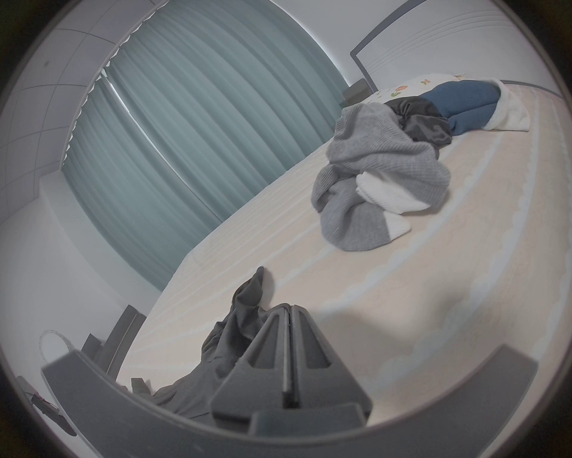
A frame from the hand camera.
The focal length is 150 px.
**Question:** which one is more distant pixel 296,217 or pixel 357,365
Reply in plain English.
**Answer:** Pixel 296,217 sits farther back.

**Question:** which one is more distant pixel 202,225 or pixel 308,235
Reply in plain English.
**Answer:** Pixel 202,225 sits farther back.

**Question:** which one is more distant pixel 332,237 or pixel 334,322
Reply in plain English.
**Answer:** Pixel 332,237 sits farther back.

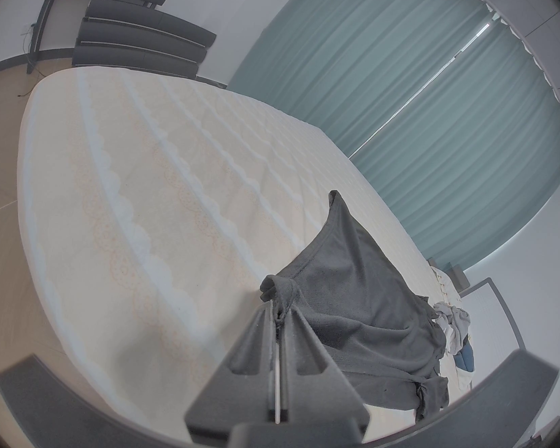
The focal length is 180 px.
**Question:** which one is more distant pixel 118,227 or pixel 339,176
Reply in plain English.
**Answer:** Pixel 339,176 sits farther back.

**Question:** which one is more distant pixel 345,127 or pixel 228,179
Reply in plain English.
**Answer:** Pixel 345,127 sits farther back.

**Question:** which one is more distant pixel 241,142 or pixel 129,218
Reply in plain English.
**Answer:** Pixel 241,142 sits farther back.

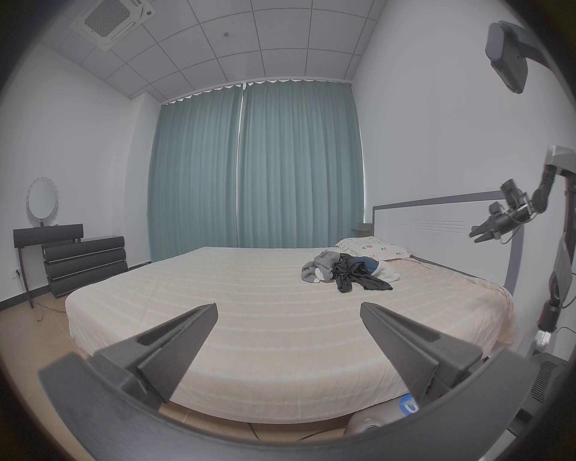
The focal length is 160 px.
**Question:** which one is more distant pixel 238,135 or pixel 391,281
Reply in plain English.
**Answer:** Pixel 238,135 sits farther back.

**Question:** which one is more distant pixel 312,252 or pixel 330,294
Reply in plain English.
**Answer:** Pixel 312,252 sits farther back.

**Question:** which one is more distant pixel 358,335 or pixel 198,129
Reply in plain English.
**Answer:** Pixel 198,129 sits farther back.

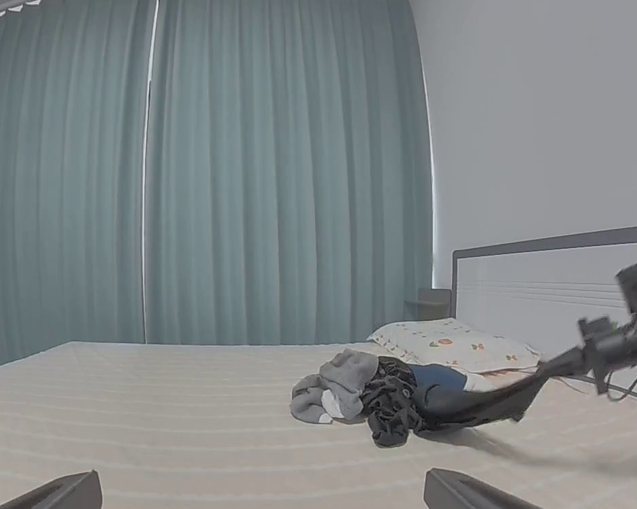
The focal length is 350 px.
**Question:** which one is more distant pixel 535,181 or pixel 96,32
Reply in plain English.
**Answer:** Pixel 96,32 sits farther back.

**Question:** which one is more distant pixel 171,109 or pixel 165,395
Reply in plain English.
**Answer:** Pixel 171,109 sits farther back.

